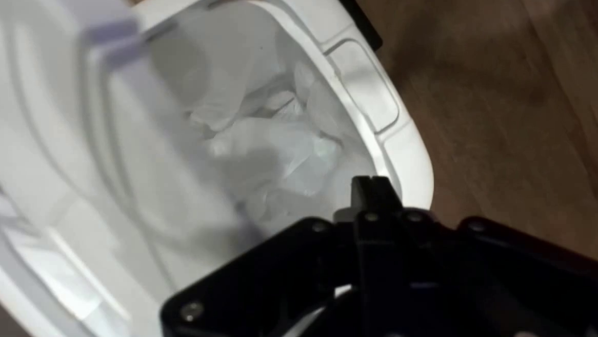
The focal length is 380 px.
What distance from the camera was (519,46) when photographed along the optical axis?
38.22 inches

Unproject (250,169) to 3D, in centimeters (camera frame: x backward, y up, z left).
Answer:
(-33.3, -0.1, 4.3)

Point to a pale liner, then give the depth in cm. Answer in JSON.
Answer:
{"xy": [277, 140], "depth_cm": 33.1}

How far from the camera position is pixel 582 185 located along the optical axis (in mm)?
1071

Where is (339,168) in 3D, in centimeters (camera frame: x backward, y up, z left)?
(-34.2, 0.0, -3.7)

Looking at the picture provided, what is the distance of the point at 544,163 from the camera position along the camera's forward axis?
1044 mm

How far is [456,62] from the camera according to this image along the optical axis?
966 mm

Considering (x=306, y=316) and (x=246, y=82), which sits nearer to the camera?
(x=306, y=316)

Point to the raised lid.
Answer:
[113,135]

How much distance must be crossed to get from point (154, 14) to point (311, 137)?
16.6 centimetres

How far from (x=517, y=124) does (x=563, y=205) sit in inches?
11.55

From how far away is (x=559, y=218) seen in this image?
1084 millimetres

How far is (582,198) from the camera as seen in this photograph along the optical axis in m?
1.08

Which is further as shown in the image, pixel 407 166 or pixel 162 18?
pixel 407 166

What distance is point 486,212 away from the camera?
3.461 feet

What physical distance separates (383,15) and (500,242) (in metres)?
0.92

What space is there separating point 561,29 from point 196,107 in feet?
3.46

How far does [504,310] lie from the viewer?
0.250 feet

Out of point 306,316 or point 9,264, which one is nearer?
point 306,316
